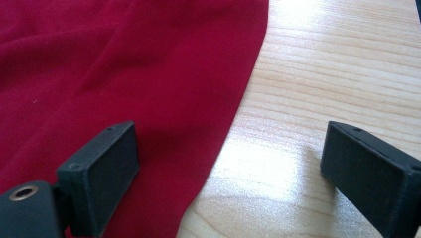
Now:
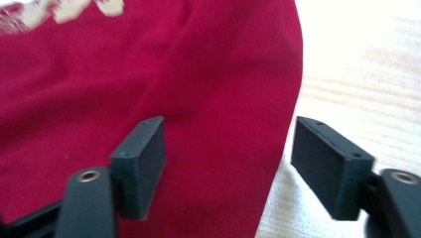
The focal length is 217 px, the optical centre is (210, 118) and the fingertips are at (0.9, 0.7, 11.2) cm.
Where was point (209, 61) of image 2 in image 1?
[175, 11]
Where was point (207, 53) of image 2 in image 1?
[173, 2]
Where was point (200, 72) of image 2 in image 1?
[167, 21]
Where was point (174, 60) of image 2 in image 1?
[141, 9]
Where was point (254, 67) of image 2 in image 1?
[219, 15]
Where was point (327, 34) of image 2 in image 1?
out of view
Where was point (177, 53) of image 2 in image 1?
[142, 1]
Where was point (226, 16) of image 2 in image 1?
out of view
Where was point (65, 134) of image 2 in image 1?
[34, 83]
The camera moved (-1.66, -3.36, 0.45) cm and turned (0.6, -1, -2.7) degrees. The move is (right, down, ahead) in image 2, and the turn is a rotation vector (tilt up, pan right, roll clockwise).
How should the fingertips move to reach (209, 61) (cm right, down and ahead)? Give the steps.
Same point in image 1: (175, 11)
Lens distortion: small
Without the rotation = (175, 11) rotated by (-0.6, 1, 2.7) degrees = (184, 13)
Disparity in y = 13 − 61 = -48 px
Pixels from centre = 13 − 118 = -105 px
Depth = (focal length × move down − pixels from centre × move ahead) / disparity = (217 × (-3.36) − (-105) × 0.45) / (-48) = (-729.12 − (-47.25)) / (-48) = -681.87 / (-48) = 14.2 cm
Right of the camera = (x − centre x) × depth / focal length = (209 − 210) × 14.2 / 217 = -0.1 cm
Down from the camera = (y − centre y) × depth / focal length = (61 − 118) × 14.2 / 217 = -3.7 cm
From the fingertips = (right, down, depth) − fingertips = (-0.1, -3.7, 14.2) − (0.9, 0.7, 11.2) = (-1.0, -4.4, 3.0) cm
If I closed now, would that point be between the fingertips? no
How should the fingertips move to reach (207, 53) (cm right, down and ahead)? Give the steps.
Same point in image 1: (173, 2)
Lens distortion: small
Without the rotation = (173, 2) rotated by (-0.6, 1, 2.7) degrees = (182, 4)
Disparity in y = 4 − 53 = -49 px
Pixels from centre = 4 − 118 = -114 px
Depth = (focal length × move down − pixels from centre × move ahead) / disparity = (217 × (-3.36) − (-114) × 0.45) / (-49) = (-729.12 − (-51.3)) / (-49) = -677.82 / (-49) = 13.8 cm
Right of the camera = (x − centre x) × depth / focal length = (207 − 210) × 13.8 / 217 = -0.2 cm
Down from the camera = (y − centre y) × depth / focal length = (53 − 118) × 13.8 / 217 = -4.1 cm
From the fingertips = (right, down, depth) − fingertips = (-0.2, -4.1, 13.8) − (0.9, 0.7, 11.2) = (-1.1, -4.8, 2.6) cm
If I closed now, would that point be between the fingertips? no
